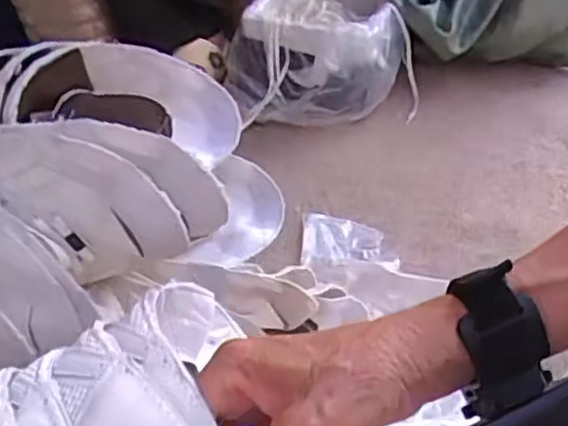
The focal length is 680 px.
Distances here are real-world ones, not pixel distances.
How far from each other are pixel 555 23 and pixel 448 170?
45.0cm

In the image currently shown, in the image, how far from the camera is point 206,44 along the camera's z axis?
1.33 m

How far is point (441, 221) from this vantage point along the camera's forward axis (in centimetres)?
105.1

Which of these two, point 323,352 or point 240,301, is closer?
point 323,352

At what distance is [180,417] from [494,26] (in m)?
1.21

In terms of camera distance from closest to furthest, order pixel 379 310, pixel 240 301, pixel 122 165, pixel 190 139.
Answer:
pixel 122 165
pixel 240 301
pixel 190 139
pixel 379 310

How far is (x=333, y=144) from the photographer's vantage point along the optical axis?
1.22 meters

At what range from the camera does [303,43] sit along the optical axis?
1.23 meters

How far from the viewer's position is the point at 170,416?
0.29 metres

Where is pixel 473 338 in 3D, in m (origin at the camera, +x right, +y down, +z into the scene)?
(0.083, 0.055, 0.286)

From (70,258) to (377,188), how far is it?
686 mm

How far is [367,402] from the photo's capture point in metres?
0.28

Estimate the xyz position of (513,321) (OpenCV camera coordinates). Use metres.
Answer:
(0.100, 0.047, 0.287)

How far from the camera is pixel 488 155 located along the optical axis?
1185mm

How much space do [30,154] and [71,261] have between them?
8.1cm

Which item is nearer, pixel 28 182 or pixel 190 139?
pixel 28 182

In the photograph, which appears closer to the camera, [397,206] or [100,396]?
[100,396]

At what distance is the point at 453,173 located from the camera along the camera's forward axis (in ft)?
3.76

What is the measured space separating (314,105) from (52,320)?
30.79 inches

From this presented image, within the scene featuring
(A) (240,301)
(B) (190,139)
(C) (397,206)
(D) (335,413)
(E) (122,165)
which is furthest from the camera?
(C) (397,206)

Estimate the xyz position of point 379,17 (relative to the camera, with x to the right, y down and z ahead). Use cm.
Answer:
(17.3, -34.8, 124.1)

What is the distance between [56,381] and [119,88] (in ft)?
1.36

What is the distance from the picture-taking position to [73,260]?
0.51 metres
